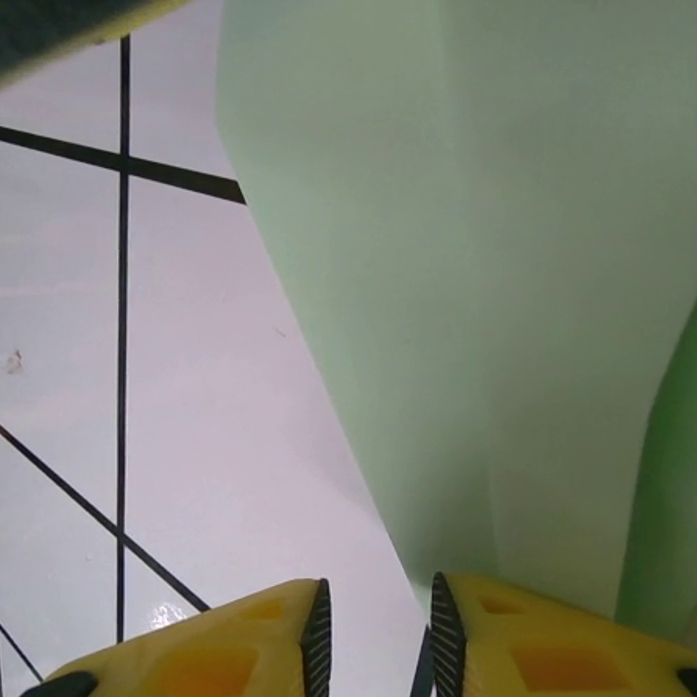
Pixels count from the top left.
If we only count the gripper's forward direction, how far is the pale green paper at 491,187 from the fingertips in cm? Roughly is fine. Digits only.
2
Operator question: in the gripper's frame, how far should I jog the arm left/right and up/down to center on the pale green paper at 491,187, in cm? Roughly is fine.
right 1, up 6
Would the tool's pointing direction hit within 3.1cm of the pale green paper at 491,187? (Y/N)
N.
